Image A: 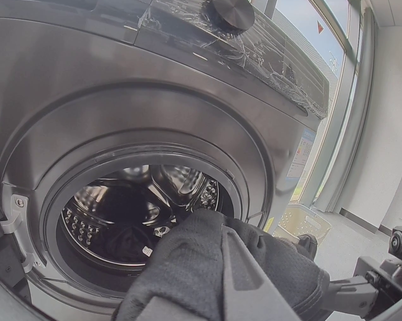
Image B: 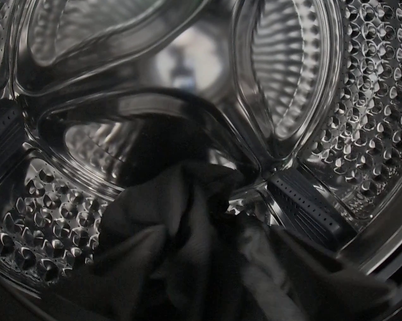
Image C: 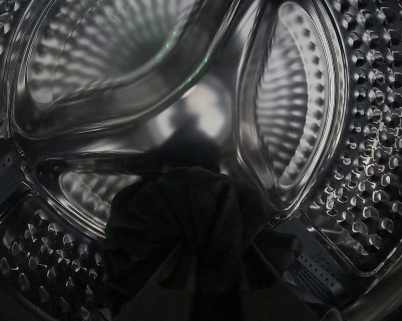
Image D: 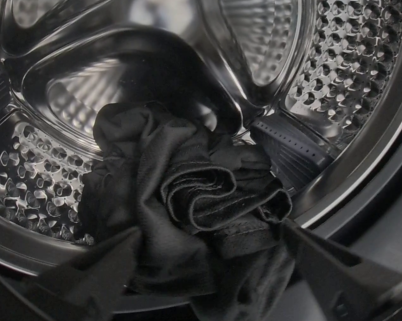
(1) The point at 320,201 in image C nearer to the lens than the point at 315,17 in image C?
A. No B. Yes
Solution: A
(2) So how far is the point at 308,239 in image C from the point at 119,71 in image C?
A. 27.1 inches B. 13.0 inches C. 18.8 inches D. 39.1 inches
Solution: B
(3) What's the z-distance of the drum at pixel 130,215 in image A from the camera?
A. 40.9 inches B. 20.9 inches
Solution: B
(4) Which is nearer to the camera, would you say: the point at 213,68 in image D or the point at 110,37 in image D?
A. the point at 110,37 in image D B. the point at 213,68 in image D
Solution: A
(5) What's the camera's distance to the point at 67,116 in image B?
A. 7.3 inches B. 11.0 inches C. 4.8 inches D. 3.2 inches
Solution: A
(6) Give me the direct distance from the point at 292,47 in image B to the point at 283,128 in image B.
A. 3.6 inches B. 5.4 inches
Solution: B
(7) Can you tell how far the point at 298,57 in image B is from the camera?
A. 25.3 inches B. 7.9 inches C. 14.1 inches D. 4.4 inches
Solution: B
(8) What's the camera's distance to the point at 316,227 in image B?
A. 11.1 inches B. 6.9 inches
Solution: B
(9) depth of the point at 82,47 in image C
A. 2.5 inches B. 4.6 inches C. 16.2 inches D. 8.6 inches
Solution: B
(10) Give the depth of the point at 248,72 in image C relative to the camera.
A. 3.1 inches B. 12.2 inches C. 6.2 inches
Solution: C
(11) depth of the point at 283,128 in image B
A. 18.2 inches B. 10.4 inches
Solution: B
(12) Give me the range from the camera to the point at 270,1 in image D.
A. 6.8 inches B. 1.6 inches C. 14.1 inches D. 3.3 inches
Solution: A
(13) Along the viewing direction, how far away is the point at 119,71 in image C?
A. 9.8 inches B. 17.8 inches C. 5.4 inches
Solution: C
